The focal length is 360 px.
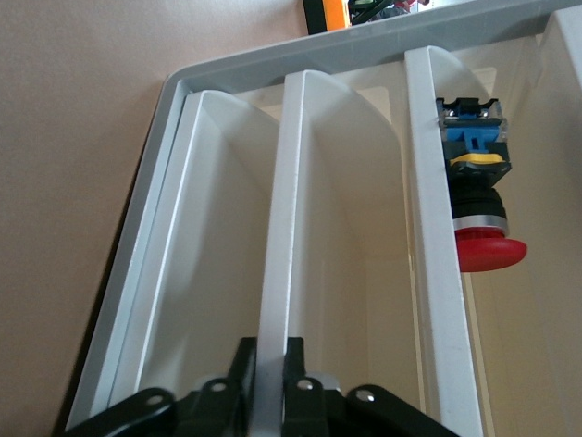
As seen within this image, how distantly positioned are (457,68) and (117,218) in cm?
19.7

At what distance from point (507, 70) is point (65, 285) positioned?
0.246 meters

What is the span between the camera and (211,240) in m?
0.214

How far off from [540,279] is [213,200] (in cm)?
19.4

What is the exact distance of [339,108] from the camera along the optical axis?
219 mm

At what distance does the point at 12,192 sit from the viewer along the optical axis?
0.439 feet

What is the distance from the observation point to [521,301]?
0.747 ft

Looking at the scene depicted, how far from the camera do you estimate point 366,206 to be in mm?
312

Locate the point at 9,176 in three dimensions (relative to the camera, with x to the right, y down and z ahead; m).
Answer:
(-0.104, -0.016, 0.133)

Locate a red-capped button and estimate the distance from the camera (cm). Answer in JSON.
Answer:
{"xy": [477, 214], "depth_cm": 15.1}

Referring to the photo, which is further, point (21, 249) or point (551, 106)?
point (551, 106)

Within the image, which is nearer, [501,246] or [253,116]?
[501,246]

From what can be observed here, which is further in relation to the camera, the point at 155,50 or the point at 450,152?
the point at 155,50

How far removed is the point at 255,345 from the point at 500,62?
7.62 inches

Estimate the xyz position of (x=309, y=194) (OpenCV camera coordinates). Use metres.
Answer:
(0.011, -0.013, 0.204)

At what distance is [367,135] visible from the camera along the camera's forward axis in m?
0.239

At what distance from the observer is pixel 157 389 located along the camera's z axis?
115 mm

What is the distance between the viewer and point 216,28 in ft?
0.967
